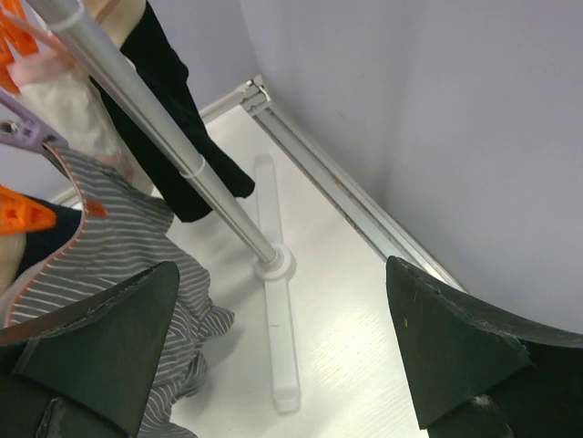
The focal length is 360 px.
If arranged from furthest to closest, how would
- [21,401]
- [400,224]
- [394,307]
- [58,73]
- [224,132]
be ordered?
1. [224,132]
2. [400,224]
3. [58,73]
4. [394,307]
5. [21,401]

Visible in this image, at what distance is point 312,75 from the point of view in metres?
0.496

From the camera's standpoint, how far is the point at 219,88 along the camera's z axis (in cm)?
69.2

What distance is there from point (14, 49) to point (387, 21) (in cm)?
31.5

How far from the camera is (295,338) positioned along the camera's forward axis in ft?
1.548

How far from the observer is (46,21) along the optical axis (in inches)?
6.96

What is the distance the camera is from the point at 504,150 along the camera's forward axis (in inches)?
11.92

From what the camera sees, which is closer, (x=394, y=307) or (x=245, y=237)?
(x=394, y=307)

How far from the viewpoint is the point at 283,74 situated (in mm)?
580

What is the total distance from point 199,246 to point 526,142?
44.1cm

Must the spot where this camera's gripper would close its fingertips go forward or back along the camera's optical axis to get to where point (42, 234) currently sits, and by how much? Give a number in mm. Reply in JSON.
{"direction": "forward", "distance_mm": 110}

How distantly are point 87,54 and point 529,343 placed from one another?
0.232 metres

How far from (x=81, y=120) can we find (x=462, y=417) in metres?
0.345

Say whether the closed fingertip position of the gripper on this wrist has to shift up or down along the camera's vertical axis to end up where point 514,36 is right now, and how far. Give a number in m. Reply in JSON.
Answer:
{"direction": "up", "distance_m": 0.143}

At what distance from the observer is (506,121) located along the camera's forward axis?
28.3cm

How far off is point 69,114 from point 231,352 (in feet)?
1.089

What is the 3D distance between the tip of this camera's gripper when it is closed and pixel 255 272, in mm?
365

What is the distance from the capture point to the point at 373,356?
44.9 cm

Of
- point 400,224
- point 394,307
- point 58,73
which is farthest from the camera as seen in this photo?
point 400,224

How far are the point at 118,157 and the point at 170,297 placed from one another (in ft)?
0.855

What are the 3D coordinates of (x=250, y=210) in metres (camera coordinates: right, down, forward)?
(-0.068, -0.018, 0.565)

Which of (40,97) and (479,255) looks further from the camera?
(479,255)

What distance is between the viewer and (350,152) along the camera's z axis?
1.789ft

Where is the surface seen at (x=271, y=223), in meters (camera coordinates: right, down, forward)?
(-0.033, 0.002, 0.553)

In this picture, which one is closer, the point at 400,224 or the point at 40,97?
the point at 40,97

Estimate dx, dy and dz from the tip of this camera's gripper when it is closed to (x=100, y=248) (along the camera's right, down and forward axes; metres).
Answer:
(-0.132, 0.000, 0.105)

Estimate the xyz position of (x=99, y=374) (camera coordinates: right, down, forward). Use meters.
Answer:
(-0.049, 0.039, 0.090)
